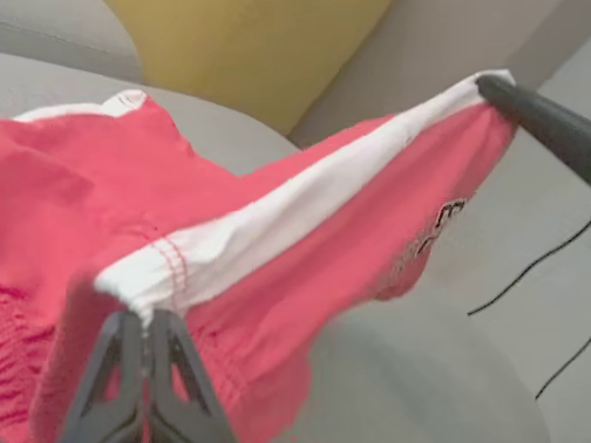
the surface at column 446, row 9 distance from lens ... 923 mm.
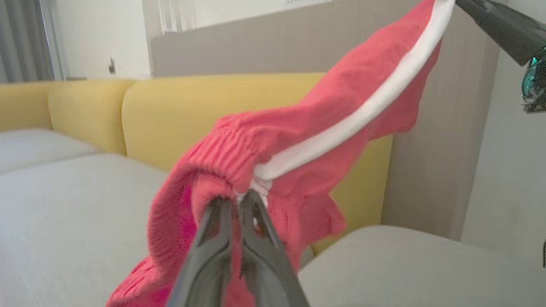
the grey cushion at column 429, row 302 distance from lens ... 444 mm.
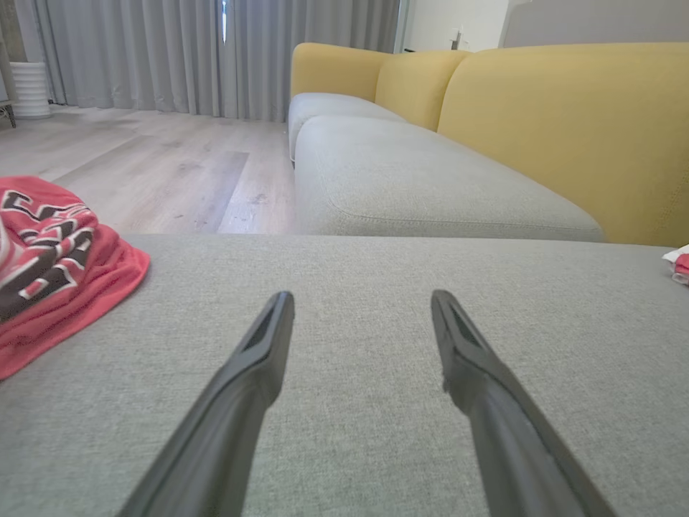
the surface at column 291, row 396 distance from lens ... 173 mm.
